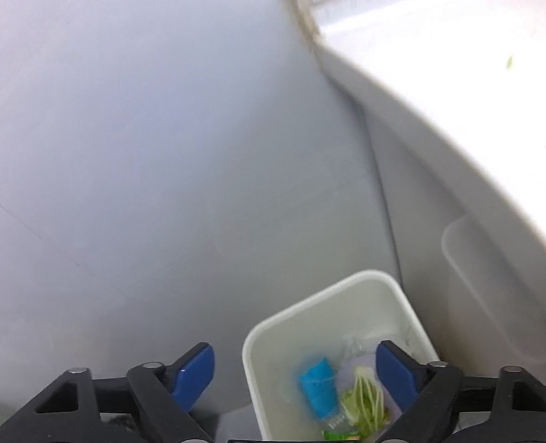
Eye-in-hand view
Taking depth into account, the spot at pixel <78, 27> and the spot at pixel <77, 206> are 17.5cm apart.
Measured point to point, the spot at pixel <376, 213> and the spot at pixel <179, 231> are 24.6cm apart.
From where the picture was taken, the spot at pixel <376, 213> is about 43.5cm away.
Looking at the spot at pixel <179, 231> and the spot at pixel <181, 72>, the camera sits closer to the spot at pixel <181, 72>.
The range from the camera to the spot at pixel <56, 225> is 31.1cm.
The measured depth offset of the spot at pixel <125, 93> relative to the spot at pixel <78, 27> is 5.2cm.
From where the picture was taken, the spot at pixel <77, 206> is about 30.6cm away.
